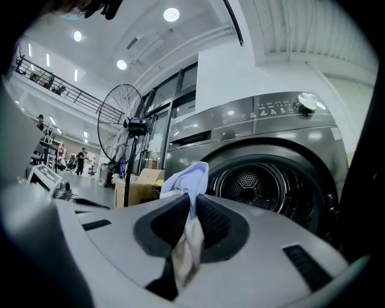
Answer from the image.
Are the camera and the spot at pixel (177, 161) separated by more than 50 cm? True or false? false
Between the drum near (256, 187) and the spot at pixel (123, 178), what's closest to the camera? the drum near (256, 187)
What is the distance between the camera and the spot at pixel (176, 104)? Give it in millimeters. 2471 mm
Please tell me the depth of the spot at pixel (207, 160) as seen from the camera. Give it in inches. 10.2 in
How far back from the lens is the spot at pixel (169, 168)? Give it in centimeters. 33.0 cm
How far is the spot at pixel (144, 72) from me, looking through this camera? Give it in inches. 135.4 in
